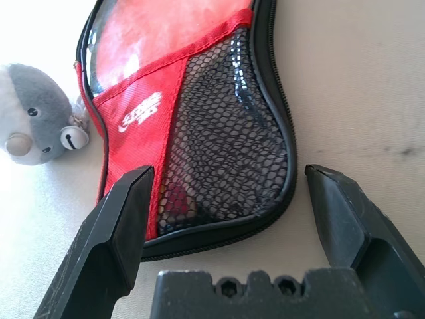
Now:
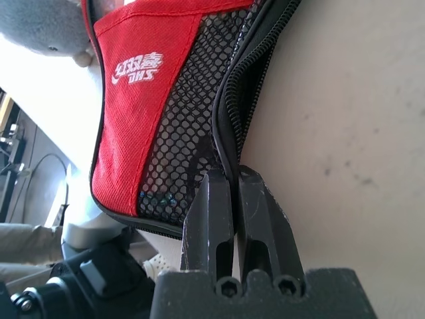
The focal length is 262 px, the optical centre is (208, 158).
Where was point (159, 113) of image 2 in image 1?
moved
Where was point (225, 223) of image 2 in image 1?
on the gripper
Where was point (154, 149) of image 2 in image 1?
moved
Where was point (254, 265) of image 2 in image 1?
on the gripper
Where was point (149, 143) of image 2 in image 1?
moved
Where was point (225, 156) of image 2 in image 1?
moved
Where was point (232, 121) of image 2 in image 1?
moved
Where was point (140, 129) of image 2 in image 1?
moved
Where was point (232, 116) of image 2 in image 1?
moved
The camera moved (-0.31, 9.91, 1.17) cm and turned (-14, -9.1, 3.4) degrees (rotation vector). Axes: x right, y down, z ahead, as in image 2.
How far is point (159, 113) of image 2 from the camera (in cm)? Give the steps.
Same point in image 1: it moved, so can't triangulate
Depth: about 12.5 cm
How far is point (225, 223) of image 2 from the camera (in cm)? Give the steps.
Same point in image 1: it moves with the camera, so can't triangulate
Depth: about 8.3 cm
